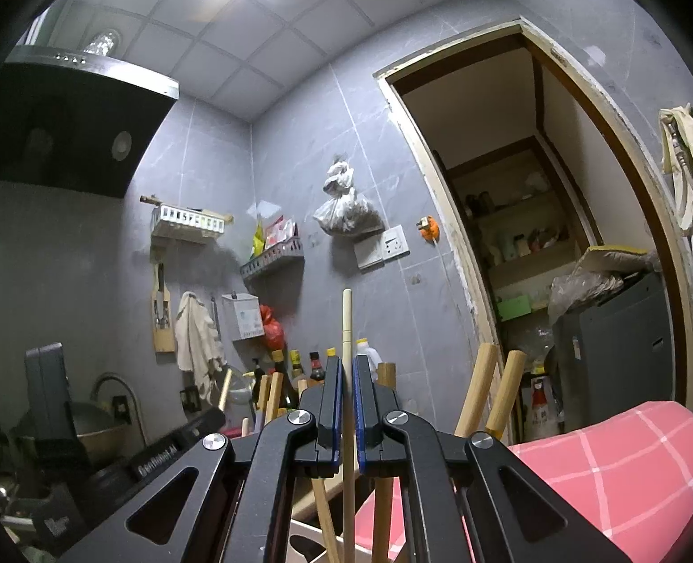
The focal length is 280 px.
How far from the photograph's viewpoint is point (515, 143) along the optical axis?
1.653 meters

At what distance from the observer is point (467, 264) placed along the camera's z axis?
706 mm

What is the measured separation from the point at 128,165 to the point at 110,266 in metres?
0.309

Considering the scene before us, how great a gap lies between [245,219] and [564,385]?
1823 mm

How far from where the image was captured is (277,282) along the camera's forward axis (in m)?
1.085

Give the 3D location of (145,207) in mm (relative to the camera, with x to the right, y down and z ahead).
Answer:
(-700, -266, 750)

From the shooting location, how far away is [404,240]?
0.795 m

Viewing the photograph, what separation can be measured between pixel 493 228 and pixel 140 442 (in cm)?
227.2

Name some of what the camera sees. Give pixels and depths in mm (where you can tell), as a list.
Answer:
- upright chopstick (346, 325)
- utensil holder (310, 544)
- wooden handles (475, 392): 86 mm

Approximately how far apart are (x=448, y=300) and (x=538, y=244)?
1458mm

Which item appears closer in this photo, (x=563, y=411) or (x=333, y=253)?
(x=333, y=253)

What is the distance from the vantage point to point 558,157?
4.423 feet

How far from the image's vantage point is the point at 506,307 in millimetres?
1595

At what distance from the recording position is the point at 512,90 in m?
1.216

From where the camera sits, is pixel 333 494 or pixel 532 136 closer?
pixel 333 494

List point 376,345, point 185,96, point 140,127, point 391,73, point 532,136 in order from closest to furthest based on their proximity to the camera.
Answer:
point 140,127
point 376,345
point 391,73
point 185,96
point 532,136

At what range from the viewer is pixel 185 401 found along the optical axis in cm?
66.8

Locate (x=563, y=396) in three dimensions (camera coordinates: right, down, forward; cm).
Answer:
(120.9, 61.9, 106.3)
